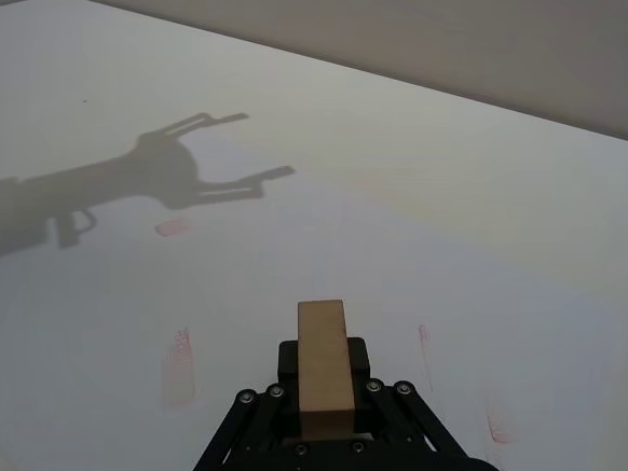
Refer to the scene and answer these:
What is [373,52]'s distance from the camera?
401 millimetres

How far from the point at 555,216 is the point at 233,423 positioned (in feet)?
0.74

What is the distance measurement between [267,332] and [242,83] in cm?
27.3

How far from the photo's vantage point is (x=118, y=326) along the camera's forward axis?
0.19m

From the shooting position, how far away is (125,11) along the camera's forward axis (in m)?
0.55

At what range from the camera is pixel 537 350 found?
188mm

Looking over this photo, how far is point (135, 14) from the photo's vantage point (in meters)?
0.54

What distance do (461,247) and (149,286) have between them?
167 millimetres

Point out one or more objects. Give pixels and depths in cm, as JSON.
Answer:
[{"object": "wooden stamp", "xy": [323, 336], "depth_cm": 15.4}]

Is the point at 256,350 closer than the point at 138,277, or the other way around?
the point at 256,350

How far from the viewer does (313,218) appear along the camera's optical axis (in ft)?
0.83

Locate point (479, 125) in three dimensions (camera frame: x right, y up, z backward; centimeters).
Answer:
(13.1, 8.7, -33.8)

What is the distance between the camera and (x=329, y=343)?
0.498 ft

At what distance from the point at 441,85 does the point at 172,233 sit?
0.28 m

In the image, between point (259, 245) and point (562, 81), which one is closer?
point (259, 245)

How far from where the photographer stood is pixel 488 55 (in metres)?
0.35

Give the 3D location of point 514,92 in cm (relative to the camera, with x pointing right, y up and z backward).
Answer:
(16.6, 11.9, -35.4)

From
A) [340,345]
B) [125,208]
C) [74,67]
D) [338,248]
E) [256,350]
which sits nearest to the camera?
[340,345]
